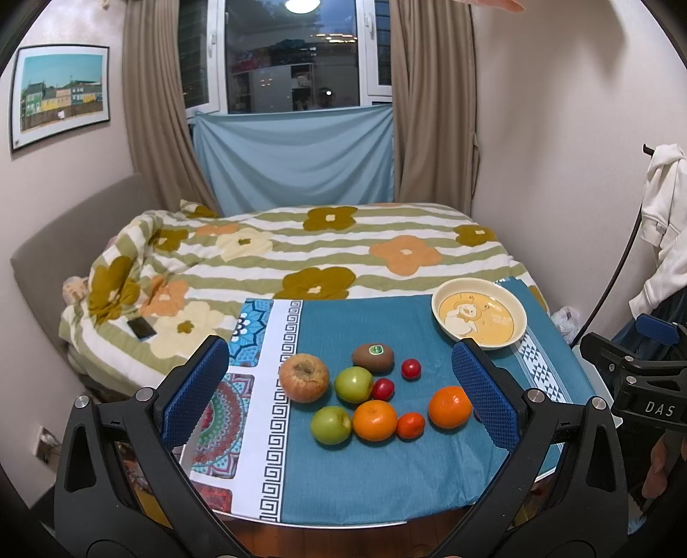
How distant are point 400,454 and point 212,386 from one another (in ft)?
0.967

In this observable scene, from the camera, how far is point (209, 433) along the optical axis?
0.284 meters

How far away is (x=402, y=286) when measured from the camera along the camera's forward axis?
880 millimetres

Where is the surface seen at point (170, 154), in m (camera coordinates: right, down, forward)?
(-1.114, -0.706, 1.355)

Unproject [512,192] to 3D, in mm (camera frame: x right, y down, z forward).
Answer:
(868, -355, 1114)

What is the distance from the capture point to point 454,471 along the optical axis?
0.234m

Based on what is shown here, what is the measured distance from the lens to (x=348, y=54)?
1274 mm

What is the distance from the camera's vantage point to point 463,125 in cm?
134.4

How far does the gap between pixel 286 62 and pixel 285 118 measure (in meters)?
0.389

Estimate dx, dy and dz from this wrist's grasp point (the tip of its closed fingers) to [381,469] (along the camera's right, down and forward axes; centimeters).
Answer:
(4.9, 22.3, 12.2)

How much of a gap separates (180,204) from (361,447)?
181.9 cm

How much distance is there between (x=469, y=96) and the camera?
1.223 meters

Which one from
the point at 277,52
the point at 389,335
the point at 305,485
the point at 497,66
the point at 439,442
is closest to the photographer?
the point at 305,485

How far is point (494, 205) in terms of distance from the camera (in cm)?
129.6

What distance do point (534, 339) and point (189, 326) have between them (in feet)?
2.994

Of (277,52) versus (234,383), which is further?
(277,52)

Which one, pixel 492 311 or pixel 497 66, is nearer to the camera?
pixel 492 311

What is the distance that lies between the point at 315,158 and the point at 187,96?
3.262 feet

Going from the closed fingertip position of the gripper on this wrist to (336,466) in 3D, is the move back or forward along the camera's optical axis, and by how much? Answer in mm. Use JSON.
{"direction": "forward", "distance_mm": 128}

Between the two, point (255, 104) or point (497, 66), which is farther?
point (255, 104)

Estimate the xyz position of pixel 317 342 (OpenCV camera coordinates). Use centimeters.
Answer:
(-4.3, 13.9, 44.7)

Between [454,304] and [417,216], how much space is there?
34.21 inches

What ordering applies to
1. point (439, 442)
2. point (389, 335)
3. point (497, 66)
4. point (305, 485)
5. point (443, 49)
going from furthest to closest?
point (443, 49)
point (497, 66)
point (389, 335)
point (439, 442)
point (305, 485)

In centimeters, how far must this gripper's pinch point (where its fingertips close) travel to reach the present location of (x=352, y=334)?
34.6

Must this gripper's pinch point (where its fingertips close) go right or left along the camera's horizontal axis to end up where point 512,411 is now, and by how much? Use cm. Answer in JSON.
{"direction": "right", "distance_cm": 5.3}

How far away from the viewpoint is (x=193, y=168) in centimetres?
143.1

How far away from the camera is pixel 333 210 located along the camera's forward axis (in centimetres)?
138.2
